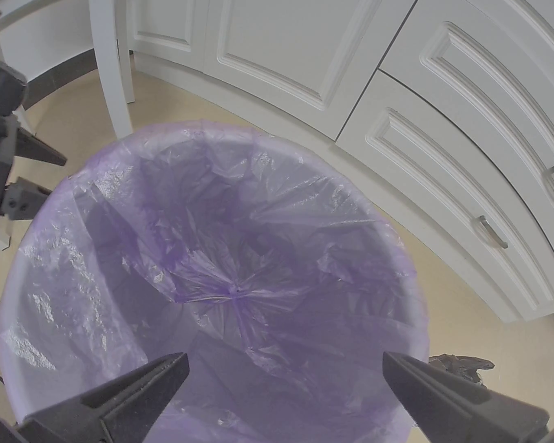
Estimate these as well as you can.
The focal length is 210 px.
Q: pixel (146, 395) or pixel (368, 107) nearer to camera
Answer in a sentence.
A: That would be pixel (146, 395).
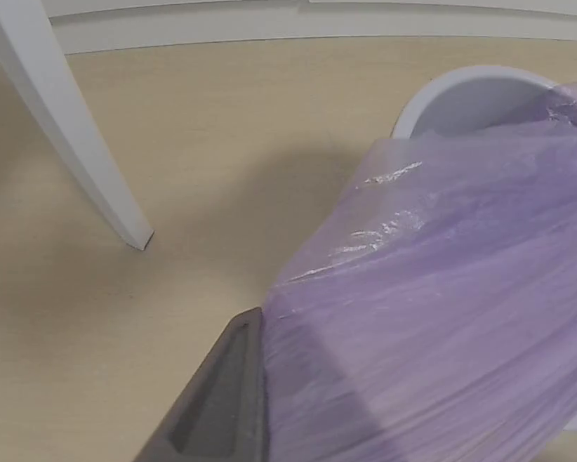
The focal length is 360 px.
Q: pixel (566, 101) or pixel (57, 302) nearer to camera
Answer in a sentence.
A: That would be pixel (566, 101).
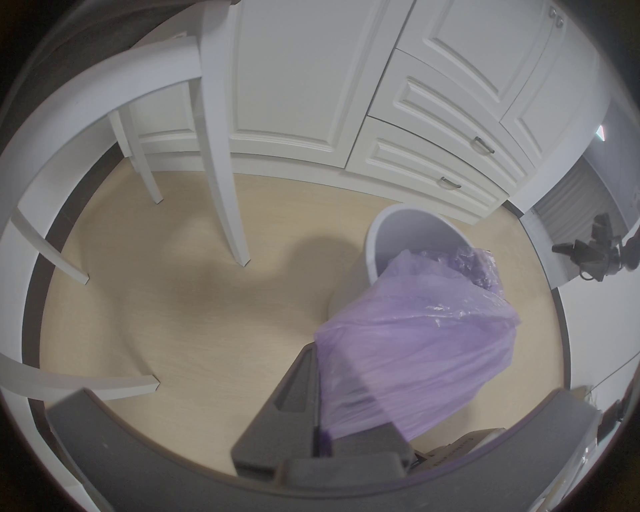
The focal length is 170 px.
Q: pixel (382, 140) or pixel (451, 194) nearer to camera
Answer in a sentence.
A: That would be pixel (382, 140).
